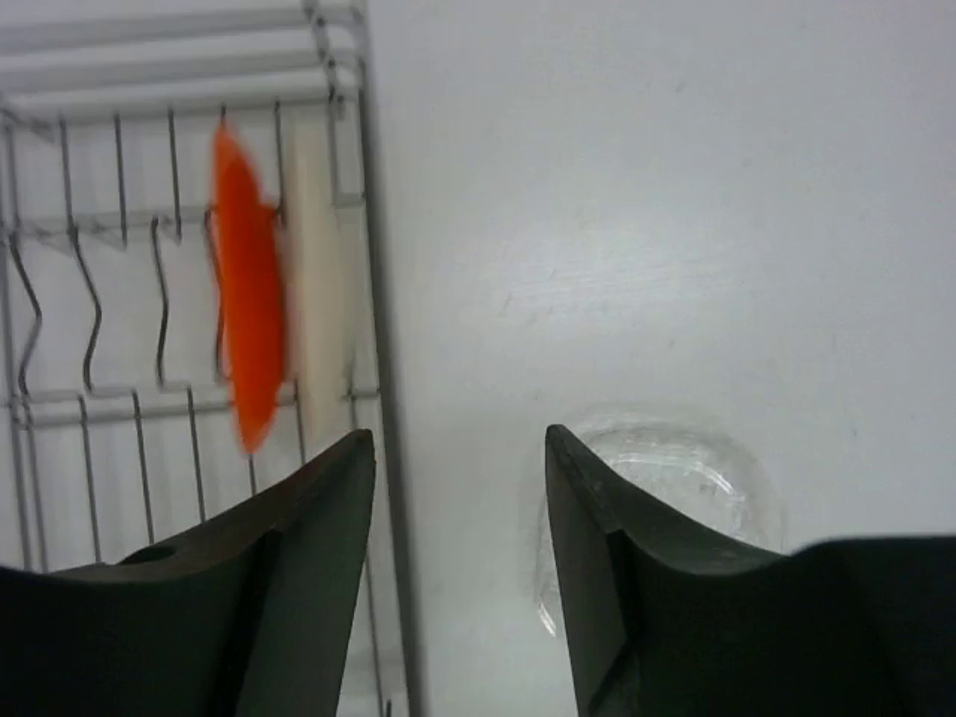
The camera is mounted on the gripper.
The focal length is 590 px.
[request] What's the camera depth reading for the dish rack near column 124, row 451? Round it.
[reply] I'd estimate 34 centimetres.
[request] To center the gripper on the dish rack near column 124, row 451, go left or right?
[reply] Left for the dish rack near column 124, row 451.
